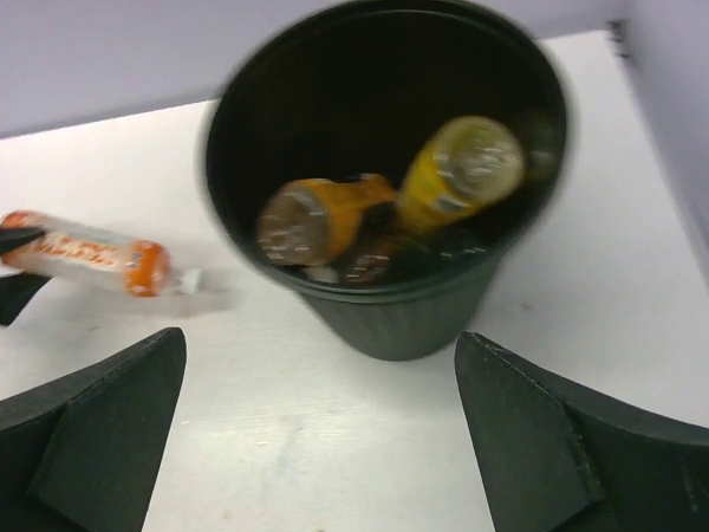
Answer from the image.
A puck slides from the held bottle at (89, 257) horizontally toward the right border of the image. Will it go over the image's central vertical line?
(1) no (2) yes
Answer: 2
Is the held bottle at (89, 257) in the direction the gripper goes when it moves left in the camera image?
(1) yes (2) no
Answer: 1
